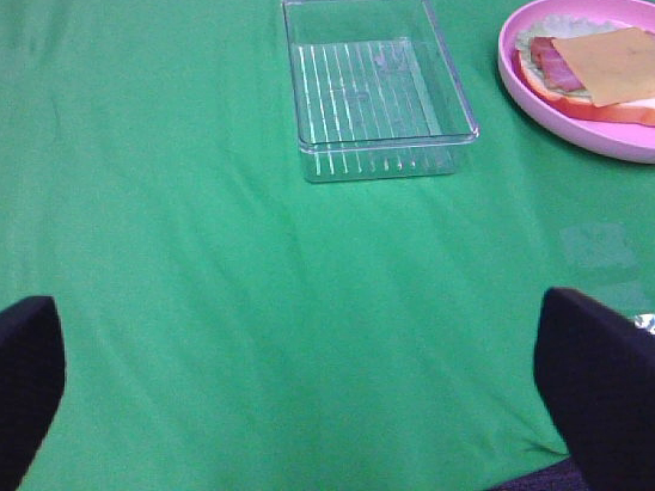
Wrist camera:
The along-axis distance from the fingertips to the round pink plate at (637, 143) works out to 32.6cm.
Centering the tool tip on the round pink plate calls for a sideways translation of 26.1cm to the right.
